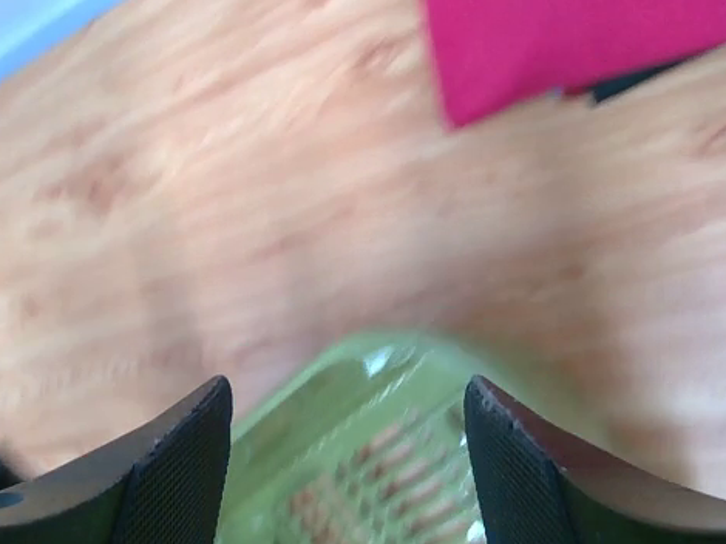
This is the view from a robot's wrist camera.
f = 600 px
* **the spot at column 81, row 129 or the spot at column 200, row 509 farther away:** the spot at column 81, row 129
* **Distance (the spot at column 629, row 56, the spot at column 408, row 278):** 0.202 m
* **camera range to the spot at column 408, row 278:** 0.442 m
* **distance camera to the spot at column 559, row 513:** 0.081 m
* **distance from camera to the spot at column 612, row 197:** 0.379 m
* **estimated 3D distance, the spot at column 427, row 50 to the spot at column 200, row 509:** 0.382 m
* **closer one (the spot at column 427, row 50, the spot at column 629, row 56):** the spot at column 629, row 56
